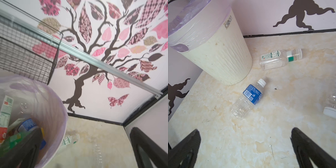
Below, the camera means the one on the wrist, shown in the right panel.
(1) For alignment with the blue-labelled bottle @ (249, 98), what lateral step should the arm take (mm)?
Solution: 17 millimetres right
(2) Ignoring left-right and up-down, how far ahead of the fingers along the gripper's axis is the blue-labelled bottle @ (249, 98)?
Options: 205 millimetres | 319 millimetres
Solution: 205 millimetres
